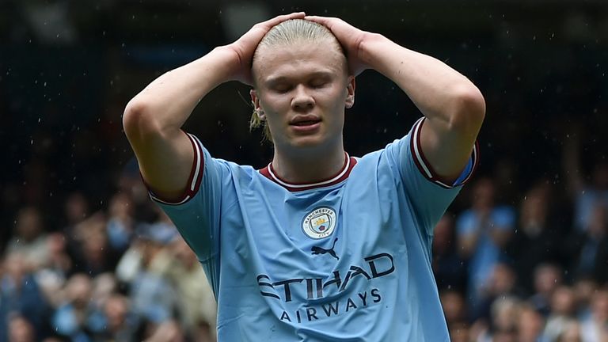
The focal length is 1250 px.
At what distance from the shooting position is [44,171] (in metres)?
15.3

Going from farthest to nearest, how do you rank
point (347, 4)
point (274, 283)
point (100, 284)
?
point (347, 4), point (100, 284), point (274, 283)

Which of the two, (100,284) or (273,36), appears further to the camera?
(100,284)

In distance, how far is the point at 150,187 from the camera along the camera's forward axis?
14.2 ft

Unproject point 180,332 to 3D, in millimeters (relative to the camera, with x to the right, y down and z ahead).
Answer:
(-1138, 1479, 11508)

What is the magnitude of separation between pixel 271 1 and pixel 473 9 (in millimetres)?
2394

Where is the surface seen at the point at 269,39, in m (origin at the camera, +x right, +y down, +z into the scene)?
(-0.12, -0.47, 4.51)

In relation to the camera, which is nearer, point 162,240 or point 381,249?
point 381,249

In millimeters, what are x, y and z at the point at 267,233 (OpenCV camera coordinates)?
(-127, 215, 4328)

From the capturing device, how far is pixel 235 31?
49.9ft

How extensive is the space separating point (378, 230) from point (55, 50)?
39.6 feet

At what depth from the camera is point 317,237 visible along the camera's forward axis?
428cm

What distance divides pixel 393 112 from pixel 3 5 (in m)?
5.01

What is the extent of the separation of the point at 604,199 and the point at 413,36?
344cm

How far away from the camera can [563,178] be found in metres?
13.9

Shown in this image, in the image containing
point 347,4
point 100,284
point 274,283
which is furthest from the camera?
point 347,4

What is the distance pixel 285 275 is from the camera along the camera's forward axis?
421cm

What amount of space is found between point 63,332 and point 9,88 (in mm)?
5064

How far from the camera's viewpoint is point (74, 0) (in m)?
15.4

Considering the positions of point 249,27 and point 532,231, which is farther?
point 249,27

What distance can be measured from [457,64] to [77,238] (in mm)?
4992

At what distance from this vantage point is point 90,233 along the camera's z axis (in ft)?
43.2

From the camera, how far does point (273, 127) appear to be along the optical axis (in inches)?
175
